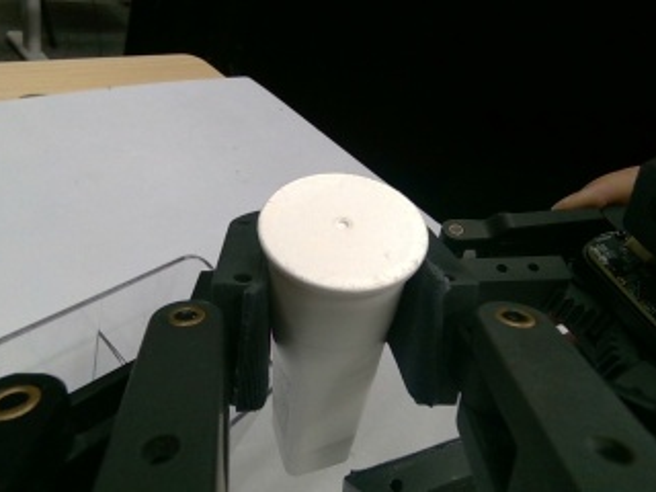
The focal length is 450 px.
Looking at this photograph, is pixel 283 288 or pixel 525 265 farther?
pixel 525 265

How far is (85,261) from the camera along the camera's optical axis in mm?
269

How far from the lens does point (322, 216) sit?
0.303 feet

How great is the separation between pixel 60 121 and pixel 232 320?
35.4cm

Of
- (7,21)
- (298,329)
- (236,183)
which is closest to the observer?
(298,329)

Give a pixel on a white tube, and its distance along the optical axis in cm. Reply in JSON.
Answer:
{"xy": [341, 308], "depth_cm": 8.5}

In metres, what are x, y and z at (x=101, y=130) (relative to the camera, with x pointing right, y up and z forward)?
(-0.193, 0.099, 0.361)

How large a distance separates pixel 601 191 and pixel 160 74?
478 mm

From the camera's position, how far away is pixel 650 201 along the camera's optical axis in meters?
0.134

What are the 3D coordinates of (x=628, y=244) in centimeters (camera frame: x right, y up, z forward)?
(9.6, 0.0, 15.1)

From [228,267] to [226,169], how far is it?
328 mm

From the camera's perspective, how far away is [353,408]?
12.8 centimetres

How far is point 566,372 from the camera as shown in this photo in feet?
0.207

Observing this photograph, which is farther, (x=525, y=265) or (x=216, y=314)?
(x=525, y=265)

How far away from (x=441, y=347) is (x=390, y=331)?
1.7 centimetres

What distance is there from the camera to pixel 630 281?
0.143 metres

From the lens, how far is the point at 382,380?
0.303 m

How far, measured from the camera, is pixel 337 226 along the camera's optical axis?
9.1 centimetres
